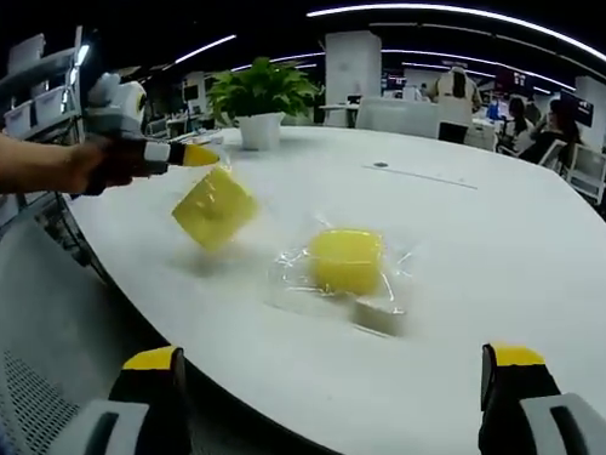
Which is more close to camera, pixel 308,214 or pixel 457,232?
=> Pixel 457,232.
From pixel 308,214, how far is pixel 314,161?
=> 301 millimetres.
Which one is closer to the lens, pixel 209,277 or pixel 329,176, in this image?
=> Pixel 209,277.
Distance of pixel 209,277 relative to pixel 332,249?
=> 152 millimetres.
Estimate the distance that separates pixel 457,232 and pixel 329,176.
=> 311 millimetres.
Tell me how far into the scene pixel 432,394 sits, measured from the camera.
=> 143 millimetres.
